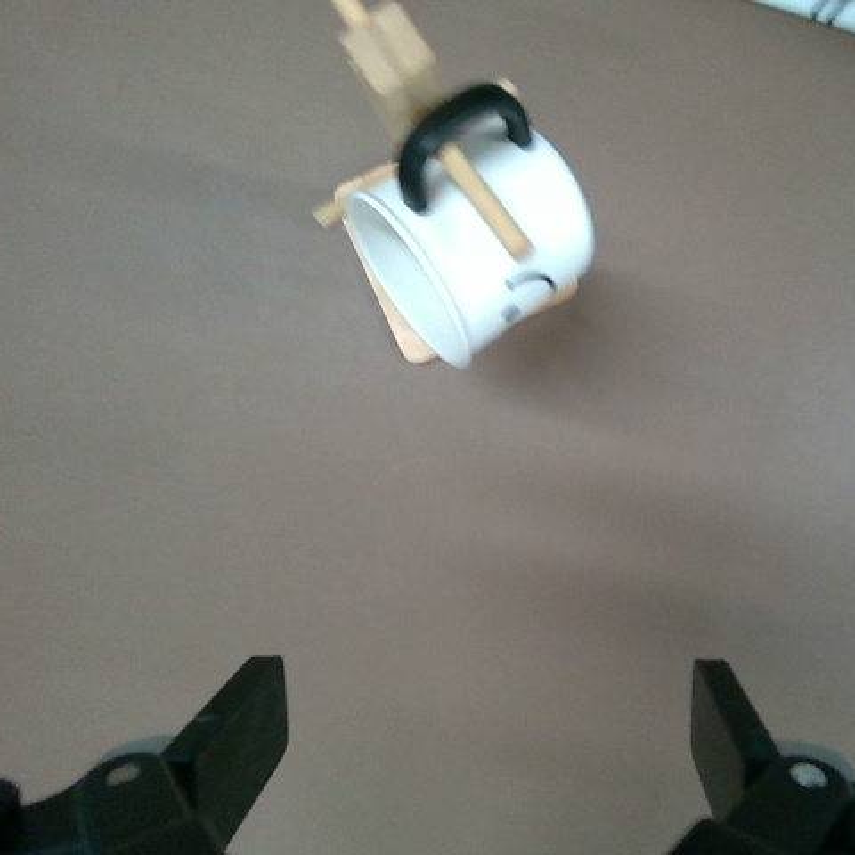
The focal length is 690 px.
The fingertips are 438 millimeters off the work surface.
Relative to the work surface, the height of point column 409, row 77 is 339 millimeters.
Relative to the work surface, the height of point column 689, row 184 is 0 millimeters.
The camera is 599 millimeters above the work surface.
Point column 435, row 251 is 300 millimeters above the work surface.
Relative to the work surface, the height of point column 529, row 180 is 288 millimeters.
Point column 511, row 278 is 285 millimeters above the work surface.
